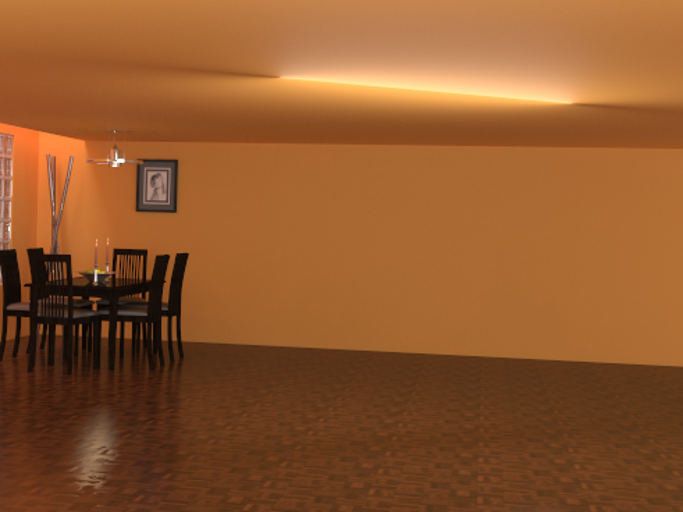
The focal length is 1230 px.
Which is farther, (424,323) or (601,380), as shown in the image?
(424,323)

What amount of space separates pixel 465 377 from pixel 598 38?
4.77m

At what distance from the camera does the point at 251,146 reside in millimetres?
10447

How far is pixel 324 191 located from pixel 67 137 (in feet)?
7.23

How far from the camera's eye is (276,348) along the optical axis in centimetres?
1027

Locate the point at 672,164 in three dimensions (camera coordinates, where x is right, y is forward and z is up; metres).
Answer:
(2.59, 10.08, 0.72)

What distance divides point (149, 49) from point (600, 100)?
2.65 m

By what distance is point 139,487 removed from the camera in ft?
15.8

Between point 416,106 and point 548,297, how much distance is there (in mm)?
3735

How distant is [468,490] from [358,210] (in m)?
5.47

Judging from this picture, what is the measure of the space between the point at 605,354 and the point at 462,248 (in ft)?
4.61

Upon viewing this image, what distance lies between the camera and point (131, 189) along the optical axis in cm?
1058

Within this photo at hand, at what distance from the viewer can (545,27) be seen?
13.4ft

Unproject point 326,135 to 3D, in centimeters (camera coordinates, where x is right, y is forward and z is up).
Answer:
(-12, 935, 91)

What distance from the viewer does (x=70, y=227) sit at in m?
10.6

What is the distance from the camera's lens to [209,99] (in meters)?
6.68

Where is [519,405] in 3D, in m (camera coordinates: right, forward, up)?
(1.05, 7.54, -0.89)

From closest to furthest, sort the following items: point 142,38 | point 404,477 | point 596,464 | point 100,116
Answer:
point 142,38, point 404,477, point 596,464, point 100,116

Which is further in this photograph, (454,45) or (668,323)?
(668,323)

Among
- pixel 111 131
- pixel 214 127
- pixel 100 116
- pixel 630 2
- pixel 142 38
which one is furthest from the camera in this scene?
pixel 111 131

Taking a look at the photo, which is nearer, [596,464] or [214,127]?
[596,464]

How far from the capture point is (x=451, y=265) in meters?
10.3

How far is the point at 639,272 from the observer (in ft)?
33.2
